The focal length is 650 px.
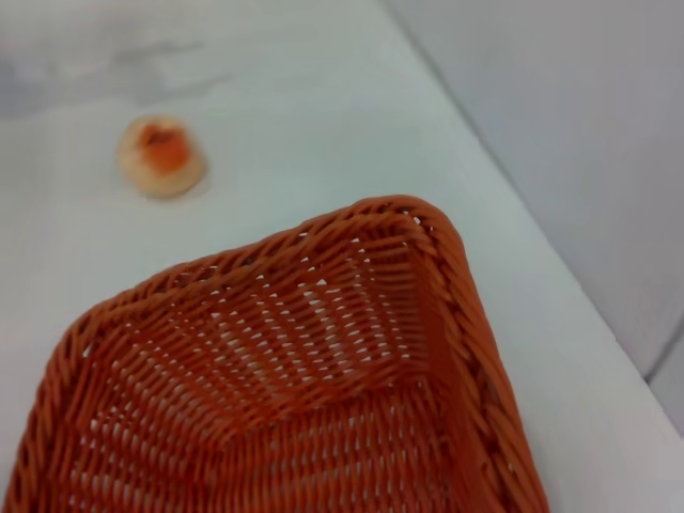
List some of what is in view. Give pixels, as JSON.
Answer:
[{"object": "orange basket", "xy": [322, 374]}]

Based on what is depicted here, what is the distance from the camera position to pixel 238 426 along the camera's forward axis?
1.240 feet

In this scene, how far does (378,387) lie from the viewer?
38.3cm

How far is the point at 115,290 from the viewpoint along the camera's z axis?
17.27 inches

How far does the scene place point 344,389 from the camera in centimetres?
38.3
